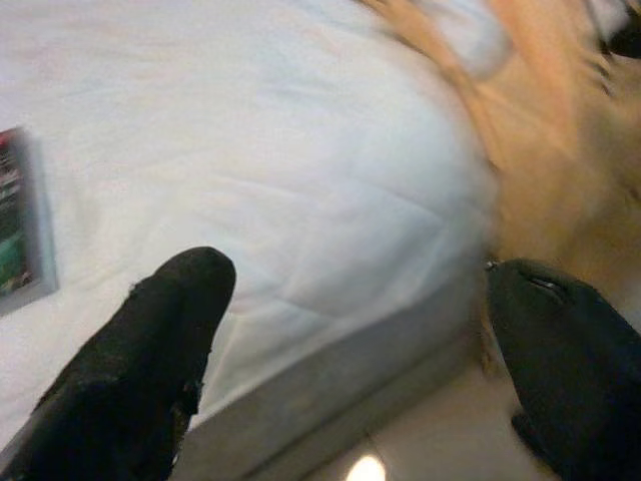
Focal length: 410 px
Depth to the spot at pixel [596, 131], please. [inches]

14.3

camera distance: the spot at pixel [189, 298] less than the spot at pixel [410, 136]? (yes/no)

yes

What is the Euclidean distance between the spot at pixel [425, 93] and the spot at pixel [410, 136]? [inches]

1.8

Can you tell how far the spot at pixel [118, 153] is from the camera? [inches]

15.0

Can you tell how far the spot at pixel [314, 138] is from the camera? [inches]

13.8

Depth estimate for the spot at pixel [425, 93], please. [inches]

14.1

